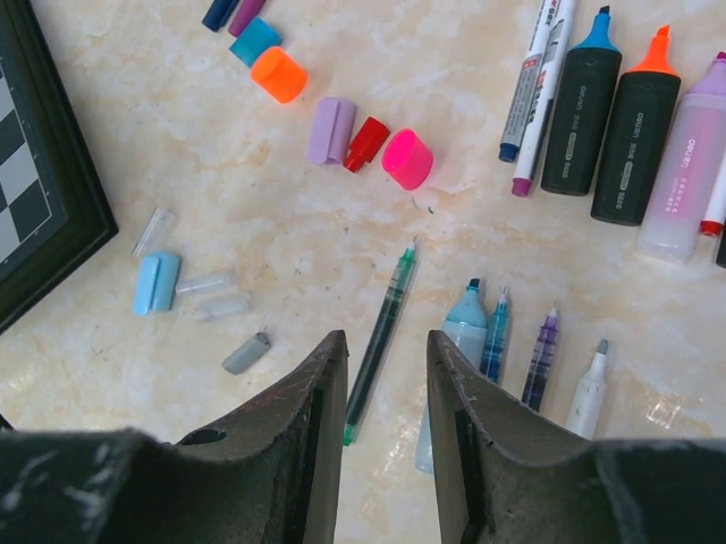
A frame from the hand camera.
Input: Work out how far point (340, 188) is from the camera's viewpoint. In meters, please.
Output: 0.309
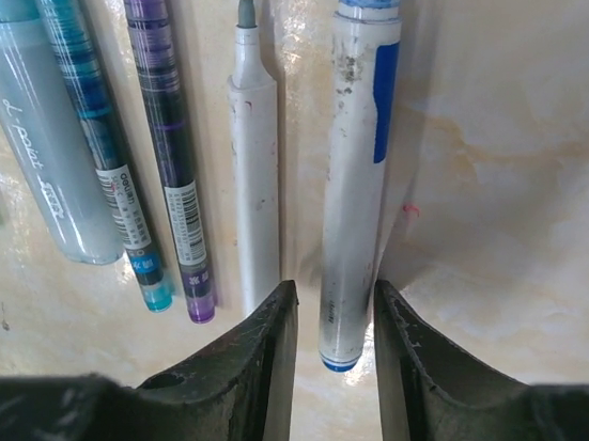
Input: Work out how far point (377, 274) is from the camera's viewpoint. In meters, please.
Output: 0.146
